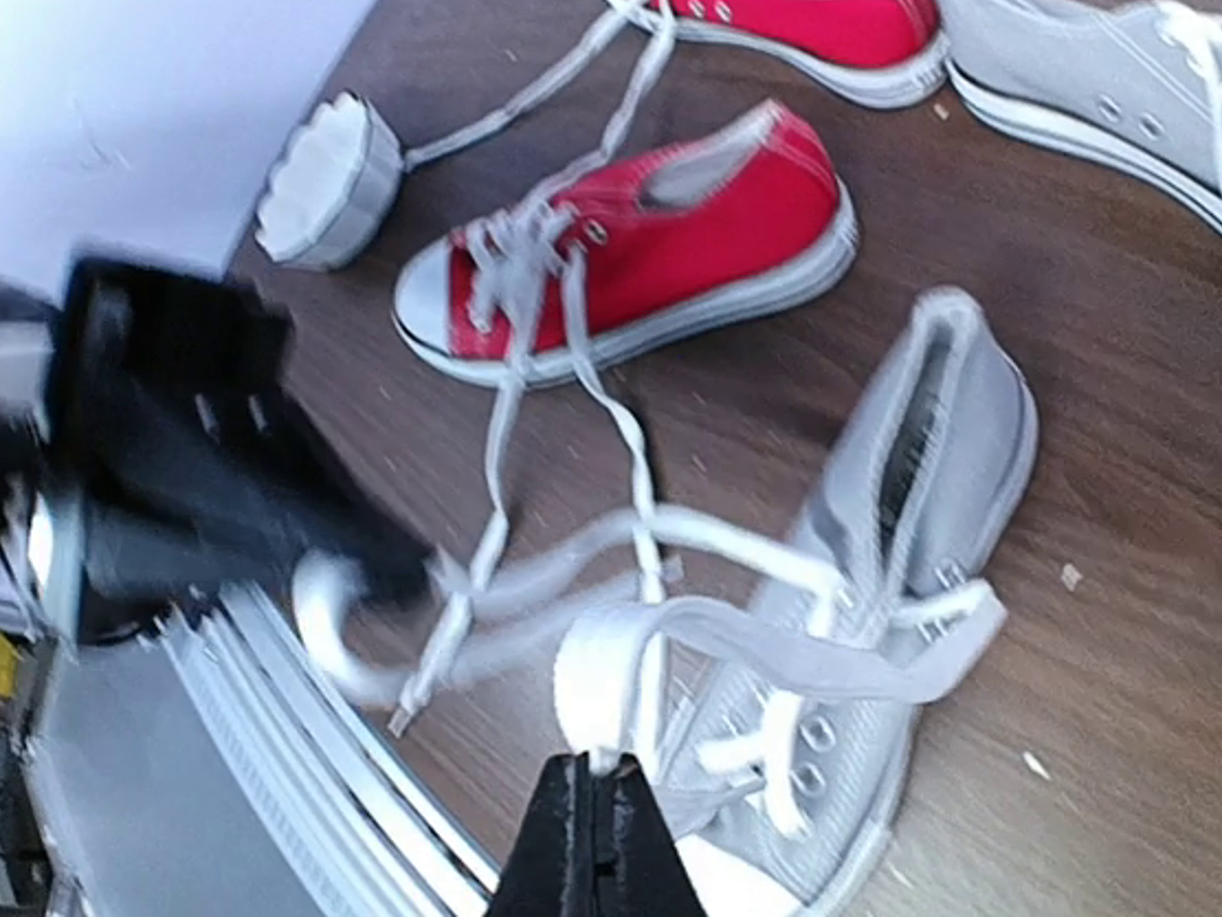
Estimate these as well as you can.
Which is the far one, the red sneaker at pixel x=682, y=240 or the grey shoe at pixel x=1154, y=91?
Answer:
red sneaker
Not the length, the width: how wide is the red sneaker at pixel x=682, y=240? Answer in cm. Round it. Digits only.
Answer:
8
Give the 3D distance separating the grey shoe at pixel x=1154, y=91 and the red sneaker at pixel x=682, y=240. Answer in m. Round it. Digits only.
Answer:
0.20
